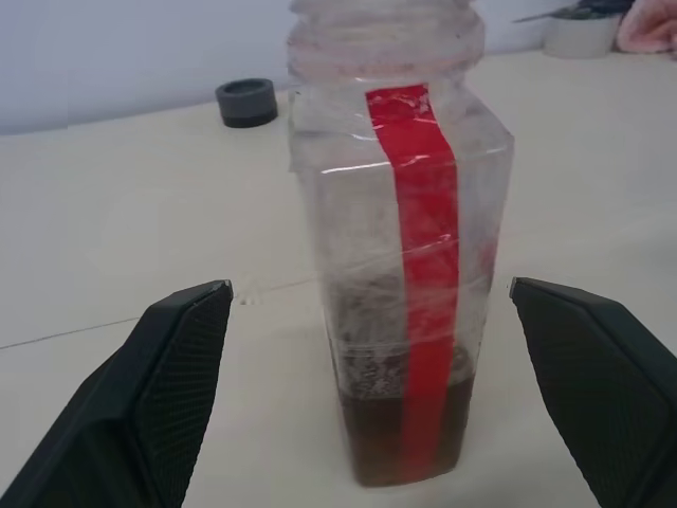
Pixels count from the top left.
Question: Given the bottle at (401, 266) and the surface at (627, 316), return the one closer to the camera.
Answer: the surface at (627, 316)

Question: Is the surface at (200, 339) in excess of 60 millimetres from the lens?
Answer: yes

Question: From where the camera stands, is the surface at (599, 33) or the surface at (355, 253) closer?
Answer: the surface at (355, 253)

